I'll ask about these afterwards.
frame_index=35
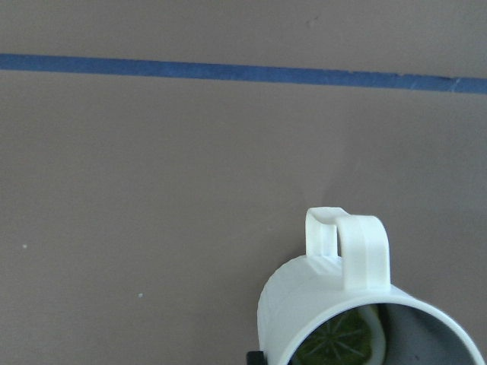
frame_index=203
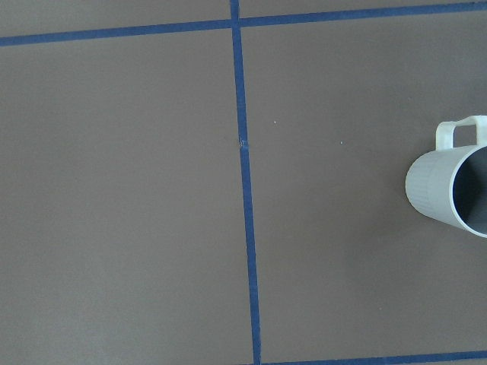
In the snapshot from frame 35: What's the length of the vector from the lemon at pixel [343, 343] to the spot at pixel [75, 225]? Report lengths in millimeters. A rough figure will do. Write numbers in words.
one hundred seventy-six millimetres
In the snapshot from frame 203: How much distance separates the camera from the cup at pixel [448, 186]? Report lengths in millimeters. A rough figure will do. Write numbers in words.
three hundred twelve millimetres
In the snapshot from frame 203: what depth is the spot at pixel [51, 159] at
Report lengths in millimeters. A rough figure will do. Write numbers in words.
four hundred eight millimetres
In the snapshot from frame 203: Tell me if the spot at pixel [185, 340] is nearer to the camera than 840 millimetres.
yes
